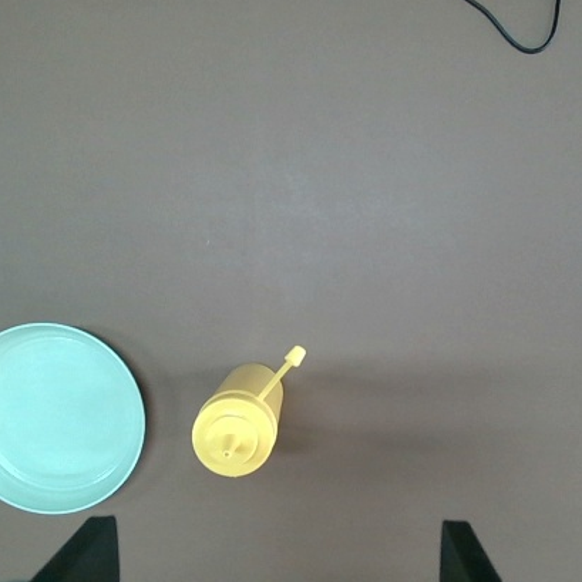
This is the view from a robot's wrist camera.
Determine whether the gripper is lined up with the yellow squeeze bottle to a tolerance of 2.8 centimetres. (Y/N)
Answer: N
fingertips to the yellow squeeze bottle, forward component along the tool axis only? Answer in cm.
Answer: ~24.3 centimetres
